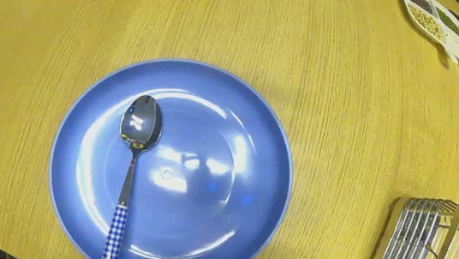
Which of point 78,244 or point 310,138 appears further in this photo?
point 310,138

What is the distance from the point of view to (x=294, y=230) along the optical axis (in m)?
0.24

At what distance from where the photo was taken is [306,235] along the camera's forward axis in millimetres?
241

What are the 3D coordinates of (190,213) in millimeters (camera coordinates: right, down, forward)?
(-33, 83, 231)

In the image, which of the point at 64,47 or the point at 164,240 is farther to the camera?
the point at 64,47

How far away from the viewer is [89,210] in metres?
0.22

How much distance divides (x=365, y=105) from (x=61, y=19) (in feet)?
1.22

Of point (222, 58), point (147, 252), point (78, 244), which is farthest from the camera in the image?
point (222, 58)

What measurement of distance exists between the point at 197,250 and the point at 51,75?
258 millimetres

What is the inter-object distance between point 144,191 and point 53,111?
0.454 ft

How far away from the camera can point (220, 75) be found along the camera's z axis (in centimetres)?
25.0

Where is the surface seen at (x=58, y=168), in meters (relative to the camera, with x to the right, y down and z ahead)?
(-0.146, 0.034, 0.208)

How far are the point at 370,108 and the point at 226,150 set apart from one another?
6.84 inches

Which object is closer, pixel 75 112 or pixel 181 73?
pixel 75 112

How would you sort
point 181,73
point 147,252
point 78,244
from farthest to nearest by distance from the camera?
1. point 181,73
2. point 147,252
3. point 78,244

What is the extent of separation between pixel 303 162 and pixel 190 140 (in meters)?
0.11

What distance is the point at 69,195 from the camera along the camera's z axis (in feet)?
0.69

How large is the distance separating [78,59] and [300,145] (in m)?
0.25

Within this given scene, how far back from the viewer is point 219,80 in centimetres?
25.3

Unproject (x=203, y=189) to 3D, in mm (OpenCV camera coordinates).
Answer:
(-22, 60, 239)

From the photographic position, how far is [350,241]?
0.24 metres

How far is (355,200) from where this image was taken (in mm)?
256

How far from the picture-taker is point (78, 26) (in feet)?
0.93
